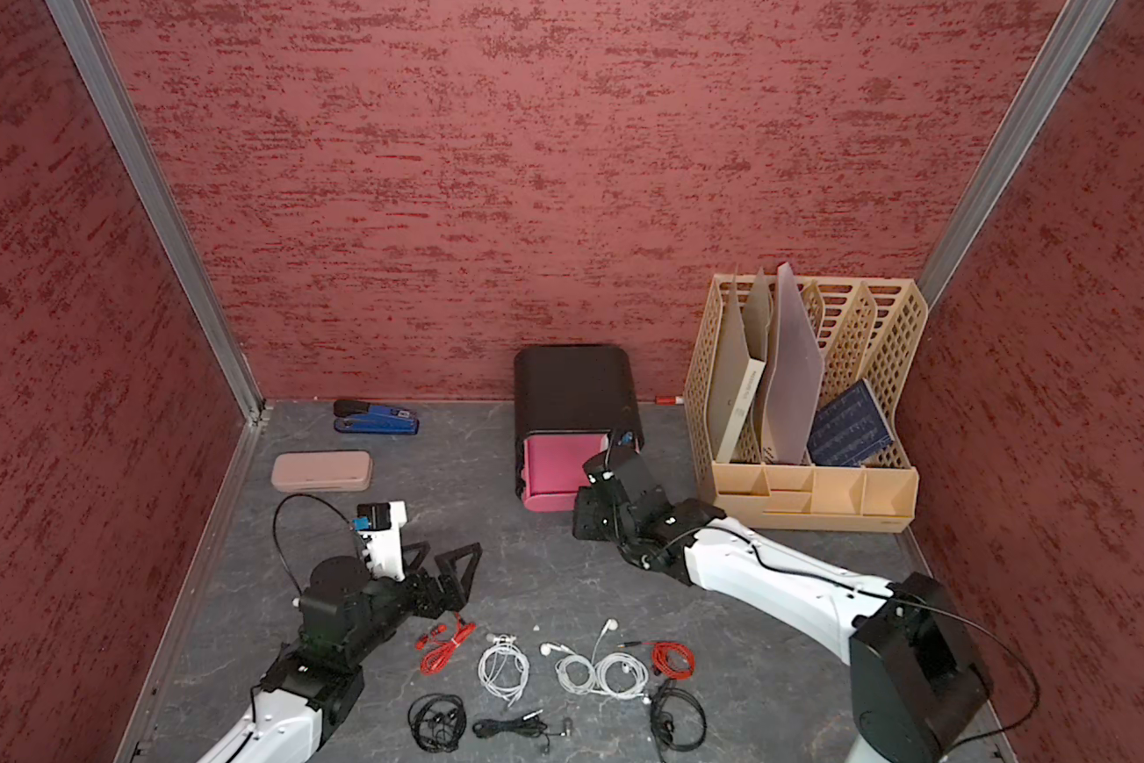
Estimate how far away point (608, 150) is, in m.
0.887
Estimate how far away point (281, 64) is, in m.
0.809
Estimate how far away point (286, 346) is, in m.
1.170
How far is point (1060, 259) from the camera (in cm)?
80.9
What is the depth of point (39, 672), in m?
0.730
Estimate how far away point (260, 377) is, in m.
1.228
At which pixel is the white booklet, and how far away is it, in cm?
(743, 405), 92.7 cm
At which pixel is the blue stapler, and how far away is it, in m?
(364, 418), 1.186 m
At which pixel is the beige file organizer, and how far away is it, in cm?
(869, 328), 102.4 cm
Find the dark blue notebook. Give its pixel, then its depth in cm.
(851, 429), 103.5 cm
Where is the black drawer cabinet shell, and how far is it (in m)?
(563, 390), 1.056 m
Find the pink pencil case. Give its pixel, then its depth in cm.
(297, 471), 110.4 cm
